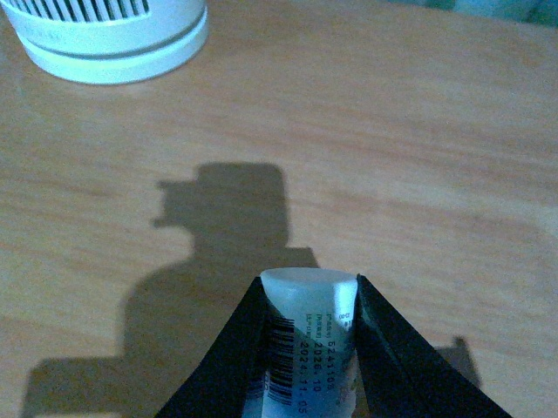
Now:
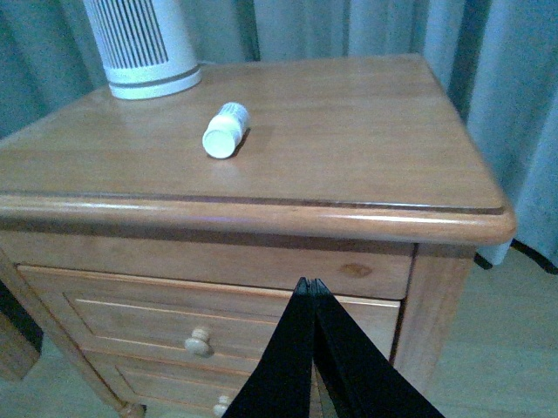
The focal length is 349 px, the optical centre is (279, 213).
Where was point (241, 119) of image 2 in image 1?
hidden
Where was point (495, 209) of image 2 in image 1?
out of view
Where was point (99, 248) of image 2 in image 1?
out of view
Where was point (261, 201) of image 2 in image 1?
out of view
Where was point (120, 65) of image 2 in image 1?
[39, 11]
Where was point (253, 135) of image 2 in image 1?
hidden
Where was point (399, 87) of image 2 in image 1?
out of view
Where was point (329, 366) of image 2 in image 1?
on the gripper
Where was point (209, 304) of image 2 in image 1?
out of view
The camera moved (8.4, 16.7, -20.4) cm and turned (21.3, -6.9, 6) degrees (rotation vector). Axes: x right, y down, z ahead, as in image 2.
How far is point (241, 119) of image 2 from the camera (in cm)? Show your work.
Same point in image 1: hidden, so can't triangulate
Estimated depth ≈ 30.2 cm
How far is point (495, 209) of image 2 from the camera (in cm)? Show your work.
Same point in image 1: out of view, so can't triangulate
Estimated depth ≈ 20.4 cm
